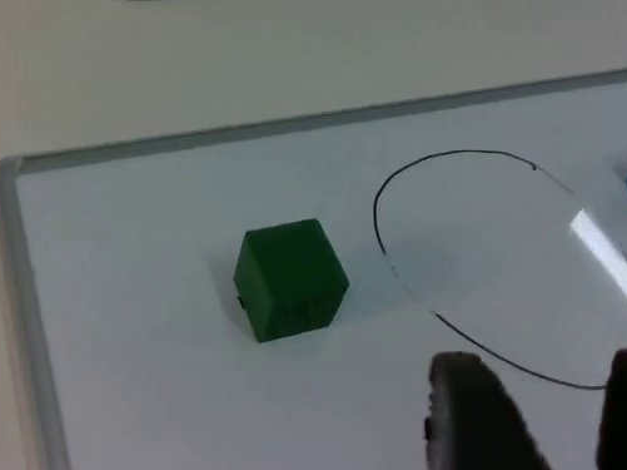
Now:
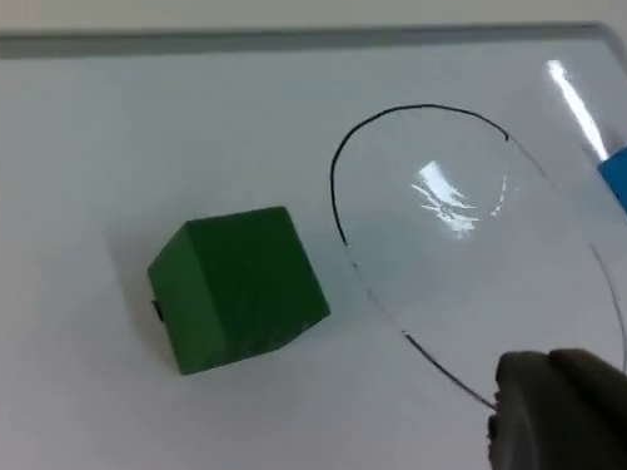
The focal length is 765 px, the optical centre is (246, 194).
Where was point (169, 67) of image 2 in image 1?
[248, 147]
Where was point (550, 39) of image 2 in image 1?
[587, 86]
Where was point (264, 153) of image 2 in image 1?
[321, 197]
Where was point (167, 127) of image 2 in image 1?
[247, 186]
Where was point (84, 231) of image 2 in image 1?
[190, 256]
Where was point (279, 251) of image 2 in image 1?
[310, 246]
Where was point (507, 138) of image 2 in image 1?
[535, 168]
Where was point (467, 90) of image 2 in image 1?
[497, 135]
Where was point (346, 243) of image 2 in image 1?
[384, 252]
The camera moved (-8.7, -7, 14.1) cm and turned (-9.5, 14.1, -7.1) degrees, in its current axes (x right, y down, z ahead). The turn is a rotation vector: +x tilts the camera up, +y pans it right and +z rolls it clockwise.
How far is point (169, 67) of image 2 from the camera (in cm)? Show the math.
In image 1: (248, 147)
Lens distortion: small
Corrected for the turn = (248, 147) rotated by (9.5, -14.1, 7.1) degrees = (68, 2)
Disparity in x = 68 - 169 = -101 px
Pixels from centre = 68 - 246 = -178 px
Depth = (focal length * move right - pixels from centre * move ahead) / disparity = (765 * (-8.7) - (-178) * 14.1) / (-101) = (-6655.5 - (-2509.8)) / (-101) = -4145.7 / (-101) = 41.0 cm
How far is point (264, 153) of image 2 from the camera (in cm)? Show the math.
In image 1: (321, 197)
Lens distortion: small
Corrected for the turn = (321, 197) rotated by (9.5, -14.1, 7.1) degrees = (139, 66)
Disparity in x = 139 - 264 = -125 px
Pixels from centre = 139 - 246 = -107 px
Depth = (focal length * move right - pixels from centre * move ahead) / disparity = (765 * (-8.7) - (-107) * 14.1) / (-125) = (-6655.5 - (-1508.7)) / (-125) = -5146.8 / (-125) = 41.2 cm
